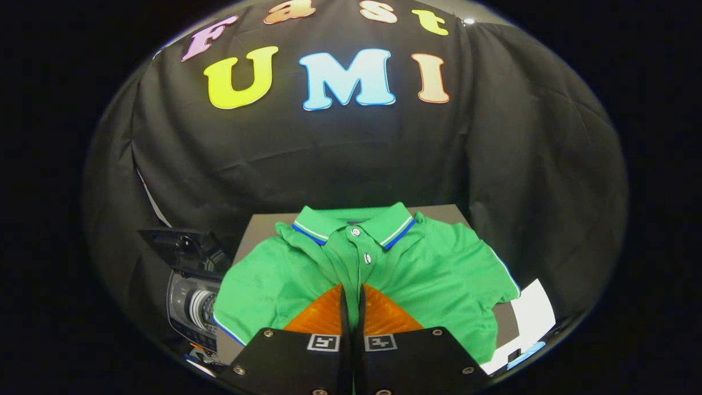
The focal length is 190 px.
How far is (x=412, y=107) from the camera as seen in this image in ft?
2.16

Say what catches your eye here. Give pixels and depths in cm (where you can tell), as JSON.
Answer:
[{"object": "small bright ceiling lamp", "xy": [469, 20]}, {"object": "grey table", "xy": [261, 229], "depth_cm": 28.8}, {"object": "green polo shirt", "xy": [427, 269], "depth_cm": 19.9}, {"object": "black cloth wall", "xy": [341, 148], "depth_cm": 74.3}]

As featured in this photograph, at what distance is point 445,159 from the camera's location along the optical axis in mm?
829

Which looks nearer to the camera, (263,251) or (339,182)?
(263,251)

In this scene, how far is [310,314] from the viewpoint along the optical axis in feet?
0.29

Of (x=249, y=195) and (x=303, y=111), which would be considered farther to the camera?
(x=249, y=195)

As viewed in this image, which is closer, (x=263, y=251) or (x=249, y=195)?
(x=263, y=251)

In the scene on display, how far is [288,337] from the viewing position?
59 mm

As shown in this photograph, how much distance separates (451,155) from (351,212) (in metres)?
0.76

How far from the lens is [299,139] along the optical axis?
0.70 m

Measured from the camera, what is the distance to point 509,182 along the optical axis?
2.025ft

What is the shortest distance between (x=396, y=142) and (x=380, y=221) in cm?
59.8

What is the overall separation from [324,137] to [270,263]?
619 millimetres

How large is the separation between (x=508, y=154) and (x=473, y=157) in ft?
0.62

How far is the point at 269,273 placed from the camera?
0.651 feet

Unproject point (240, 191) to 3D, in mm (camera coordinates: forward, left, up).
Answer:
(739, 494, 39)

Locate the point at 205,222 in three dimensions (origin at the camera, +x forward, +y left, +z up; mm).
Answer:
(728, 733, -130)

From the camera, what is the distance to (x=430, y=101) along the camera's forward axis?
2.132 feet
